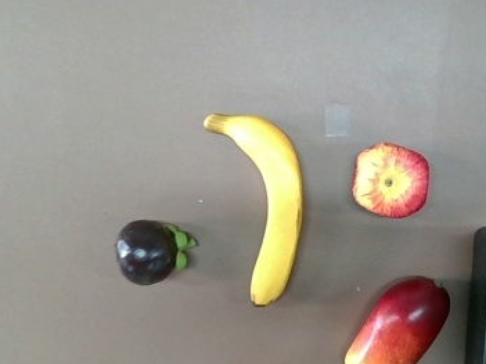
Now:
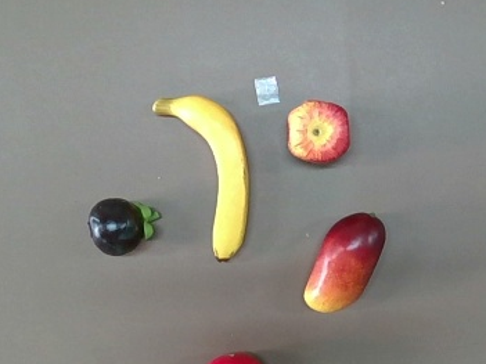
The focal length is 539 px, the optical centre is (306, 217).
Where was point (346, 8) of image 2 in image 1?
[446, 36]
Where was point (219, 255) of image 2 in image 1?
[256, 301]
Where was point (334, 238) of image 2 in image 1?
[389, 304]
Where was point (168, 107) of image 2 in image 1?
[221, 125]
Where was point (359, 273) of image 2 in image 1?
[413, 350]
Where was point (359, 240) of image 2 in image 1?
[418, 312]
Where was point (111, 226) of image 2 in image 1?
[140, 253]
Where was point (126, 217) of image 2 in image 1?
[158, 246]
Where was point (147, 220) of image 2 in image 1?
[181, 249]
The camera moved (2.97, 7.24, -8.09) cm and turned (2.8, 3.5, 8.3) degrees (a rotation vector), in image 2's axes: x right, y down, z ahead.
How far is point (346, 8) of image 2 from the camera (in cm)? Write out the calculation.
Match in image 1: (446, 36)
Lens distortion: small
Corrected for the turn = (446, 36) rotated by (-2.8, -3.5, -8.3) degrees = (385, 51)
Parallax in y = 51 - 8 = 43 px
Pixels from centre = 51 - 217 = -166 px
Depth = (focal length · move down - pixels from centre · move ahead) / parallax = (539 · 7.24 - (-166) · (-8.09)) / 43 = (3902.36 - 1342.94) / 43 = 2559.42 / 43 = 59.5 cm
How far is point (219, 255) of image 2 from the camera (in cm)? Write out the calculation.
Match in image 1: (256, 301)
Lens distortion: small
Corrected for the turn = (256, 301) rotated by (-2.8, -3.5, -8.3) degrees = (237, 338)
Parallax in y = 338 - 255 = 83 px
Pixels from centre = 338 - 217 = 121 px
Depth = (focal length · move down - pixels from centre · move ahead) / parallax = (539 · 7.24 - 121 · (-8.09)) / 83 = (3902.36 - (-978.89)) / 83 = 4881.25 / 83 = 58.8 cm
